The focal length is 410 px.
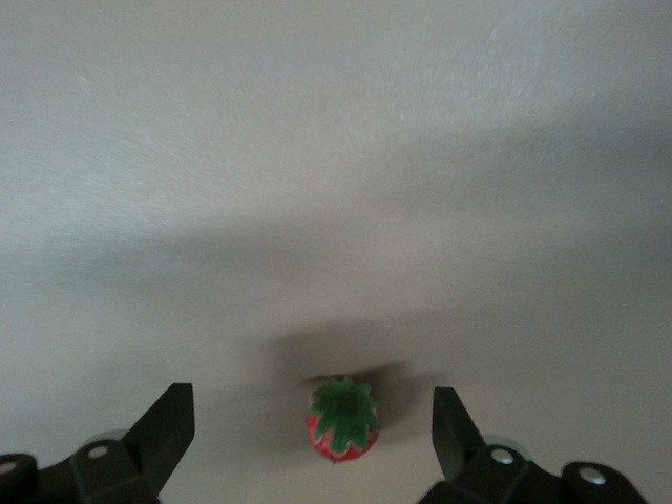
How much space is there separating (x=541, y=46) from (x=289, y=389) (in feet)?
0.563

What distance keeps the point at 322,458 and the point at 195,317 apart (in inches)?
3.46

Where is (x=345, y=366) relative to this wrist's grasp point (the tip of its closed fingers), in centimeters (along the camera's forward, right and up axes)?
(1.5, 1.3, 1.4)

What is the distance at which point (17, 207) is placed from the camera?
17.0cm

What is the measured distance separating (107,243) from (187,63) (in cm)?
8.1

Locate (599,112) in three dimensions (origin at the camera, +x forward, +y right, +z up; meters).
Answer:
(0.154, 0.099, 0.055)

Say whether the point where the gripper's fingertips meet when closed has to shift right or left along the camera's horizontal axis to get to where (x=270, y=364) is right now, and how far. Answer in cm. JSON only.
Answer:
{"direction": "left", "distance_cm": 2.0}

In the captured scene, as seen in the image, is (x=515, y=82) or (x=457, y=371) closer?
(x=515, y=82)

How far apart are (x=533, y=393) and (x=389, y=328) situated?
0.233ft

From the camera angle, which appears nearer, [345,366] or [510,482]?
[510,482]

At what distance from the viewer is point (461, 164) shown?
0.160m

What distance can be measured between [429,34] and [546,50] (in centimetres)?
4.4

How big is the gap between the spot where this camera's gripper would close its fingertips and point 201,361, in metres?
0.056

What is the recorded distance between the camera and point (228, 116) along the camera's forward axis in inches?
6.27

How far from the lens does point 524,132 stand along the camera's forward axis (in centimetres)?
15.6

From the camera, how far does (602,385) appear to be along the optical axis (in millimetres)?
176

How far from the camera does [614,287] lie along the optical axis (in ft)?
0.550

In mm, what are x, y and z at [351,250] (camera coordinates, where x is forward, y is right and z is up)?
(168, 5, 3)

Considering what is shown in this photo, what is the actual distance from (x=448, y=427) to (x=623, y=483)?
0.150 ft

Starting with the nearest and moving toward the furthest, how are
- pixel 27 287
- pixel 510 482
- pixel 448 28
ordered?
pixel 510 482, pixel 448 28, pixel 27 287

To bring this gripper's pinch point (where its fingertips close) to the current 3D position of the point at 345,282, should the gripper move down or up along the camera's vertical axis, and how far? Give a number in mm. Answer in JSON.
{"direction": "up", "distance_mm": 51}

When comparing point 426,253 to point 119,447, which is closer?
point 119,447

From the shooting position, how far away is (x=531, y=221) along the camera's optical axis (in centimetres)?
16.3

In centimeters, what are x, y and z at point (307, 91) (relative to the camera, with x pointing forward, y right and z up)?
(15.6, -1.2, 6.3)

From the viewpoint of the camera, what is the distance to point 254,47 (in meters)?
0.154

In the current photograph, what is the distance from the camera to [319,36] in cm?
15.2

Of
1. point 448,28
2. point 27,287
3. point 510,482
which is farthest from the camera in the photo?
point 27,287
